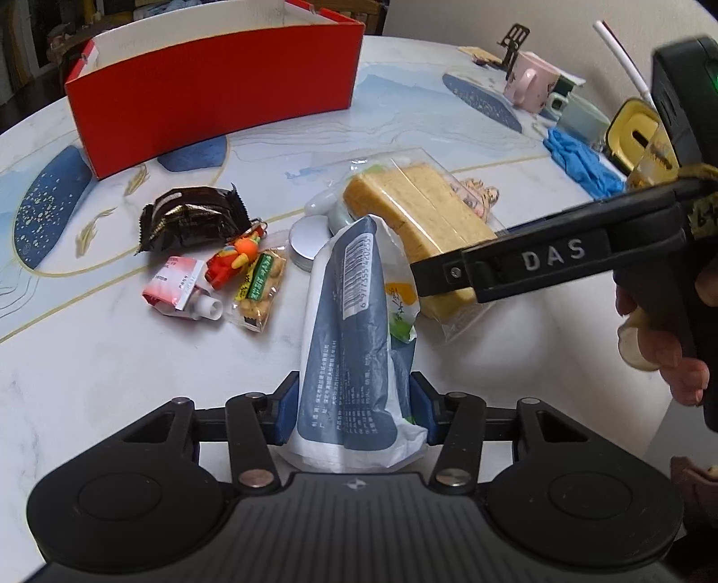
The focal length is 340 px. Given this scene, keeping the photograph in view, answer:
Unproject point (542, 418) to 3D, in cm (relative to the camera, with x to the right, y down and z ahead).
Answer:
(5.5, 3.5, 8.3)

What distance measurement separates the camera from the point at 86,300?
0.180 m

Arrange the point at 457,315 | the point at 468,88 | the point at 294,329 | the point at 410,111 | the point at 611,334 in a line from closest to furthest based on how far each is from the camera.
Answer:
the point at 457,315, the point at 294,329, the point at 611,334, the point at 410,111, the point at 468,88

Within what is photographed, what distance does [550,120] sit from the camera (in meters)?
0.479

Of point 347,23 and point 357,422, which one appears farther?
point 347,23

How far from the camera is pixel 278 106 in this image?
11.59 inches

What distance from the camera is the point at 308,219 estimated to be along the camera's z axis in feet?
0.733

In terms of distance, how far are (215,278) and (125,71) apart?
20.1 centimetres

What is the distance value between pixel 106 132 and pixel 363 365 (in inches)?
11.59

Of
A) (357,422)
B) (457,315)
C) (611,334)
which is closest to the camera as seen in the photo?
(357,422)

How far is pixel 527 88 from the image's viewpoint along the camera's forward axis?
43.5 cm

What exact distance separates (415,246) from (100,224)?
251mm

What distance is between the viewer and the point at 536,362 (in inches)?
8.04

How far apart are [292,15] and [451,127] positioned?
0.923ft

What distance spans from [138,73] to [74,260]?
0.160 meters

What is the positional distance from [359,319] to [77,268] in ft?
0.757

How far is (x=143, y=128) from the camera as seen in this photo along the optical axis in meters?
0.229

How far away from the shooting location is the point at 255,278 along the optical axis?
0.192 m

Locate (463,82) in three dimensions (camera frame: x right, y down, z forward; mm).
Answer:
(186, -375, 472)

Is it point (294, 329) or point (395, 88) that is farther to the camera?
point (395, 88)

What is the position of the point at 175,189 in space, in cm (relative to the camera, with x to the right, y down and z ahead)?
(-13.0, -7.8, 20.7)

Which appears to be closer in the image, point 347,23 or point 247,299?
point 247,299

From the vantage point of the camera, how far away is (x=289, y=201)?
0.823 feet
